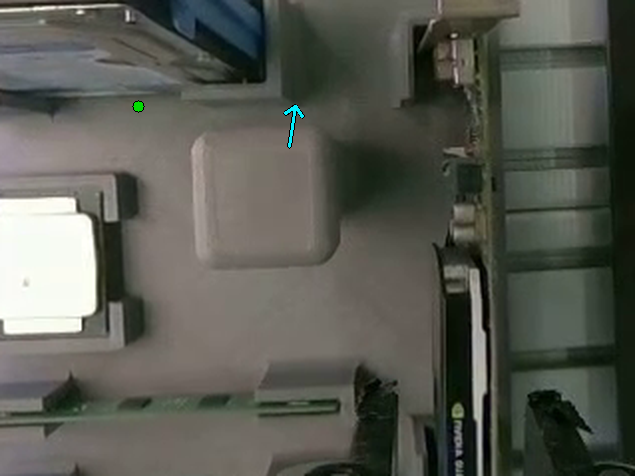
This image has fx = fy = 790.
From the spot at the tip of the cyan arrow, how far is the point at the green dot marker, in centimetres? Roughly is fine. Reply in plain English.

About 6cm apart.

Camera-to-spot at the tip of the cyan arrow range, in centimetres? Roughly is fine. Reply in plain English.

Depth: 30cm.

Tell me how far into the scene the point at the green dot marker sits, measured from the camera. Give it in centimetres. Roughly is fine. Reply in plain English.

It's 31cm away.

